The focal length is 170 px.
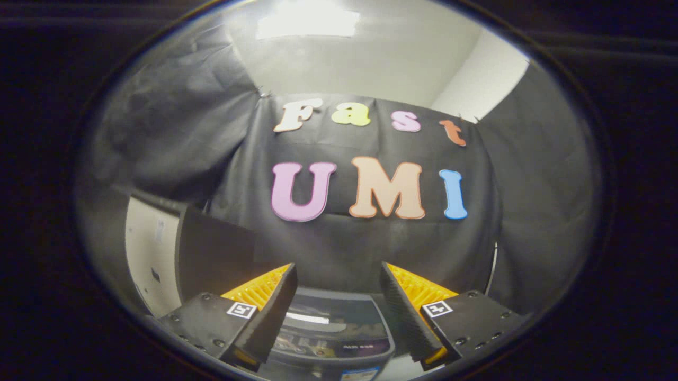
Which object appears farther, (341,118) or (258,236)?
(341,118)

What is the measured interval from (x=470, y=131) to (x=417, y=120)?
1.363 feet

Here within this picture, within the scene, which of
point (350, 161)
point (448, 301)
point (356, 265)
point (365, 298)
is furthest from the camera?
point (350, 161)

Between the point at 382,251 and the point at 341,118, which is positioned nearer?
the point at 382,251

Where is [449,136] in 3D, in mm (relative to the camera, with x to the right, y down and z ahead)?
(643, -424, 843)

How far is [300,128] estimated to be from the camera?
83.0 centimetres

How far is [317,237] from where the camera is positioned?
622mm

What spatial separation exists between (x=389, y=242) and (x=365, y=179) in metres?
0.307

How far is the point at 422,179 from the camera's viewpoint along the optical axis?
0.731 m

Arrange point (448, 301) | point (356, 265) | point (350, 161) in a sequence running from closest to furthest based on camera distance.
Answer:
point (448, 301), point (356, 265), point (350, 161)

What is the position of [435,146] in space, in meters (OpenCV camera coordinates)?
(0.503, -0.318, 0.809)

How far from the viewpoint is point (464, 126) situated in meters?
0.887

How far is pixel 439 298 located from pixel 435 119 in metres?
1.183

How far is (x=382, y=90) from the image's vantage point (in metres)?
1.599

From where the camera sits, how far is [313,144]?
786mm

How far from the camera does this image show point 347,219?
0.651m

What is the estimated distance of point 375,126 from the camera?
84.7 centimetres

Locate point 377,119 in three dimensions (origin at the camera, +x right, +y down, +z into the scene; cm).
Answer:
(19.6, -49.8, 86.8)

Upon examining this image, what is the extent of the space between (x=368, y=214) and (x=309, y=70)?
1926 millimetres

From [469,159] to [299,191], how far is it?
0.930 metres

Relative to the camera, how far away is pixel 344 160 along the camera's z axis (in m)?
0.749

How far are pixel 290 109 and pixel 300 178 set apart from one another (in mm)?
572

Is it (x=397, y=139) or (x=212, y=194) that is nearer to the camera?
(x=212, y=194)
